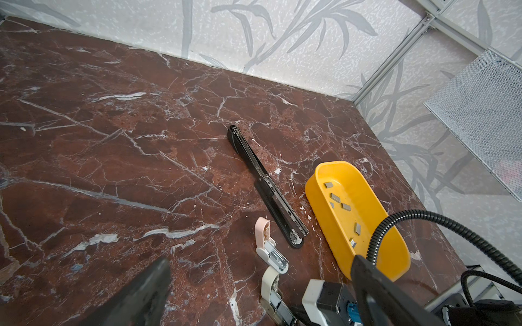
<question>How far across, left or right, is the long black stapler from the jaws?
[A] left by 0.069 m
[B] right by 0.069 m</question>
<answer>[B]</answer>
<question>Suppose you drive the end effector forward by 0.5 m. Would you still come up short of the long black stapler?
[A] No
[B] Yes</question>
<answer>[A]</answer>
